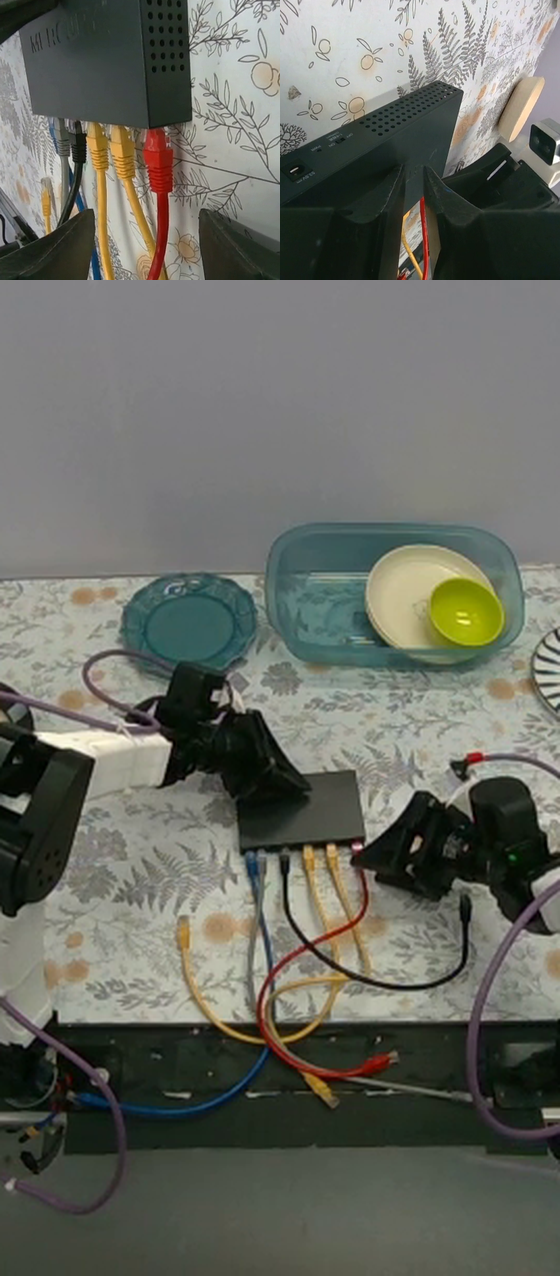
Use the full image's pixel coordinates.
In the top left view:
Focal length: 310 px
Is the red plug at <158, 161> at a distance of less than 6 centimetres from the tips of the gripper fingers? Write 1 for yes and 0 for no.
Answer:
1
